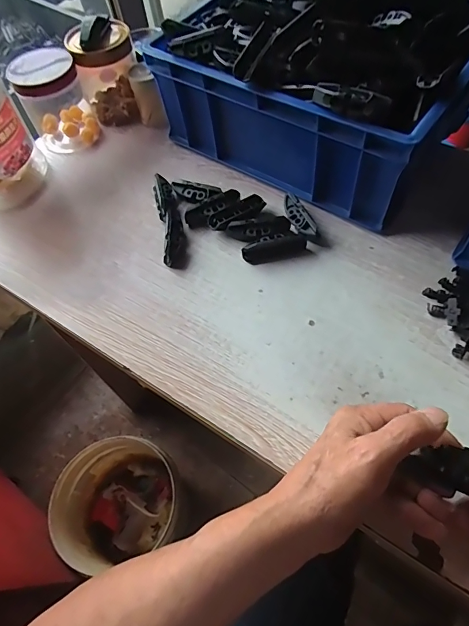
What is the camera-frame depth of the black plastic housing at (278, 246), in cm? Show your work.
Edge pixels: (241, 255), (307, 241)
True span across the line of sight ≈ 7.5 cm
Apparent span = sqrt((307 - 241)^2 + (255 - 241)^2) = 67 px
Focal length ≈ 410 px
Distance from the camera = focal length * true span / apparent span = 410 * 7.5 / 67 = 45.9 cm
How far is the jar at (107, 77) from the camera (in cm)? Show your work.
Edge pixels: (91, 15), (119, 126)
True span across the line of sight ≈ 16.2 cm
Apparent span = sqrt((119 - 91)^2 + (126 - 15)^2) = 114 px
Distance from the camera = focal length * true span / apparent span = 410 * 16.2 / 114 = 58.3 cm
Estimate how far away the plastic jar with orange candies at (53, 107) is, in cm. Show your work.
Edge pixels: (32, 50), (74, 152)
True span across the line of sight ≈ 15.3 cm
Apparent span = sqrt((74 - 32)^2 + (152 - 50)^2) = 110 px
Distance from the camera = focal length * true span / apparent span = 410 * 15.3 / 110 = 57.0 cm
